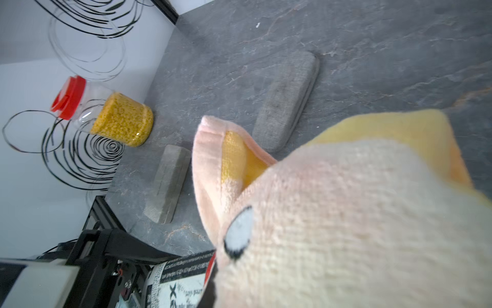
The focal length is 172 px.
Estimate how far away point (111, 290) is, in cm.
17.9
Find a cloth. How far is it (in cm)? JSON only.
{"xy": [346, 226], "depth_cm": 4.8}
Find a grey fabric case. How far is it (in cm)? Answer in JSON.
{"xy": [287, 102], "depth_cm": 26.4}
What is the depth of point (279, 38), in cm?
35.3
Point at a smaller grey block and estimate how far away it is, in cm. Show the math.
Position in the image: (168, 184)
Edge pixels: (153, 179), (181, 189)
Size in pixels = √((181 - 153)² + (189 - 179)²) = 30 px
True size ≈ 7.1 cm
Depth = focal length × true size / size in pixels = 172 × 7.1 / 30 = 40.7 cm
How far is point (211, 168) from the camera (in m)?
0.094
